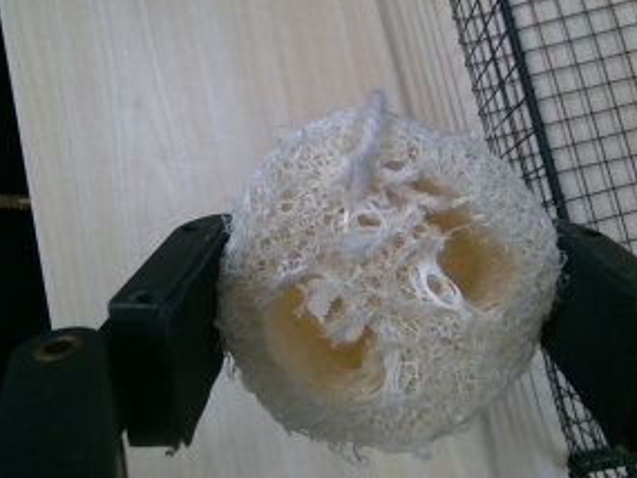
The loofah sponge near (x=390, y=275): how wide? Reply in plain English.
Edge to edge, the loofah sponge near (x=390, y=275) spans 5.4 centimeters.
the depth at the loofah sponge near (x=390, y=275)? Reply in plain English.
Measured from the camera, the loofah sponge near (x=390, y=275) is 7.3 centimeters away.
